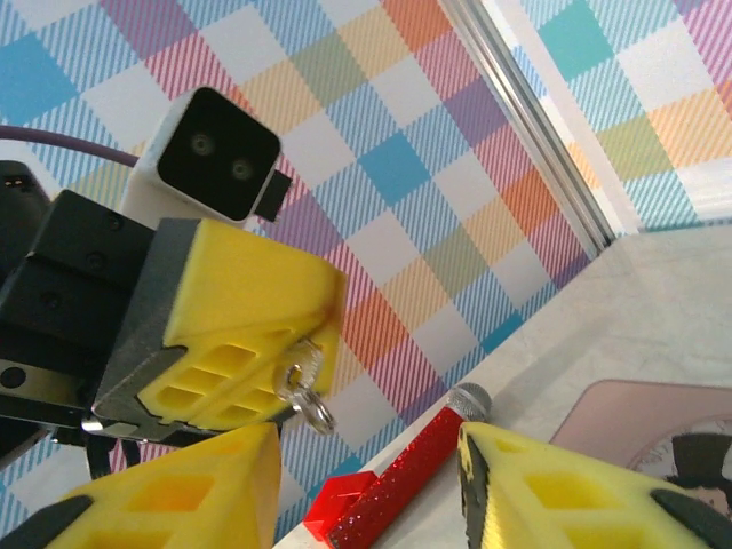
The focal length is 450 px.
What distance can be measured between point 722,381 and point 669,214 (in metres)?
0.369

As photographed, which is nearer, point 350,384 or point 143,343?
point 143,343

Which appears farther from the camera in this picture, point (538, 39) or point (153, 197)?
point (538, 39)

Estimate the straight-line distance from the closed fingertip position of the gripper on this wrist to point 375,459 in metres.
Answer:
0.534

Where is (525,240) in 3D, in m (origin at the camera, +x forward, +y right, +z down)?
(0.753, 0.277, -0.059)

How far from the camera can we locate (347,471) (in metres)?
0.658

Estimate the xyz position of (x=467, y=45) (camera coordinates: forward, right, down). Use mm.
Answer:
(722, 172, -373)

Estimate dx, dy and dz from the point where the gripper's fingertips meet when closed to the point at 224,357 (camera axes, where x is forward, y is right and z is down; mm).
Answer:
(16, -34, -15)

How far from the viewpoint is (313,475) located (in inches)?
25.33

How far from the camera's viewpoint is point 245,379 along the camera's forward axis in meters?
0.115

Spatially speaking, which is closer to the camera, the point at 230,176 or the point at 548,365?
the point at 230,176

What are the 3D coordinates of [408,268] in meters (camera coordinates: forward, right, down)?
(0.690, 0.074, -0.012)

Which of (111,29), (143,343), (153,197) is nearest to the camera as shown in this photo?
(143,343)

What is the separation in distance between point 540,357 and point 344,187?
35.6cm

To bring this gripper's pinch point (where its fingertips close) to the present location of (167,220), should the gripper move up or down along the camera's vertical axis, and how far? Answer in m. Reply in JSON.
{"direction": "up", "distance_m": 0.051}

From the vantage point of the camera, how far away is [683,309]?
47.3 centimetres

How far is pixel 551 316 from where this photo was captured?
2.060 ft

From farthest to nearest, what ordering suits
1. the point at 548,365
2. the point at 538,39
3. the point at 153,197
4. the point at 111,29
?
1. the point at 538,39
2. the point at 111,29
3. the point at 548,365
4. the point at 153,197

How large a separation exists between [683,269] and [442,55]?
18.29 inches

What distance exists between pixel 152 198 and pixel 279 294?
95mm

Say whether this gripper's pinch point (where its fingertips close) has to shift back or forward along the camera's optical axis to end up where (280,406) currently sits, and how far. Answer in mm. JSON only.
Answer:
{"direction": "forward", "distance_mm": 36}

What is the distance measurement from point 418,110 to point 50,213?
0.640m

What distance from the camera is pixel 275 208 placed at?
19.8 centimetres

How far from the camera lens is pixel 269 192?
0.193 metres

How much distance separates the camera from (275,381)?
4.57 inches

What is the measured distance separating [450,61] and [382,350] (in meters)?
0.471

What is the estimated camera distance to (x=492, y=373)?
597 millimetres
